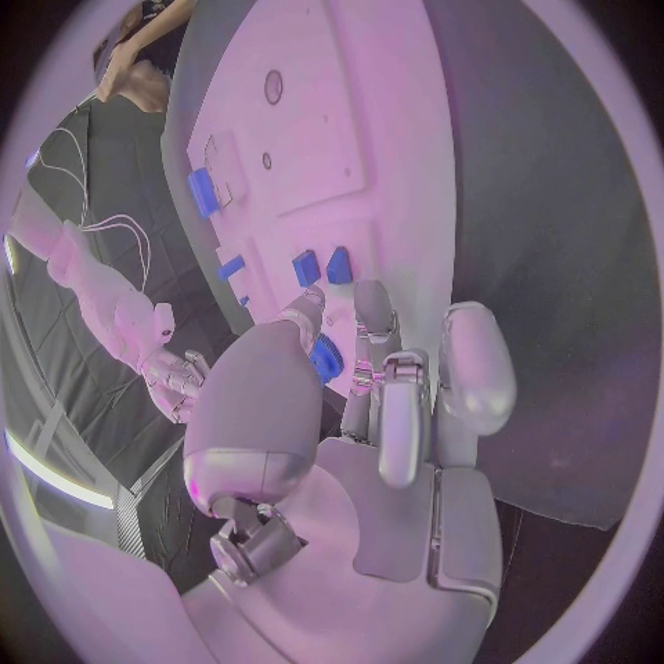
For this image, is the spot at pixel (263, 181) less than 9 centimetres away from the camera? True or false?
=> false
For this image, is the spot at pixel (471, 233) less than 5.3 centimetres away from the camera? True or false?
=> false
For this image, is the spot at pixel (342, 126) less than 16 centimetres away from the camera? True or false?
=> true
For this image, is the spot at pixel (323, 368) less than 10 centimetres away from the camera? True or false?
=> false
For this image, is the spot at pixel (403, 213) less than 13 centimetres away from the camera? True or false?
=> true
